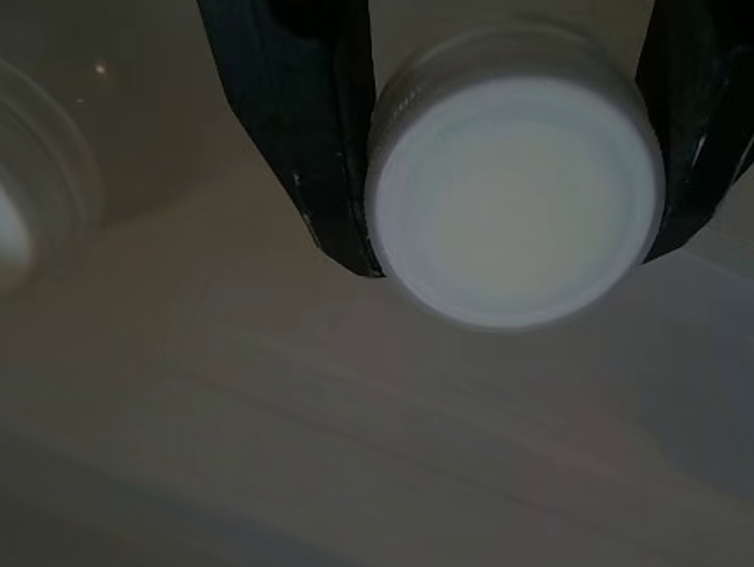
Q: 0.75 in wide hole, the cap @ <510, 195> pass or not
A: No
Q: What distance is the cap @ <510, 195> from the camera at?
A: 77 mm
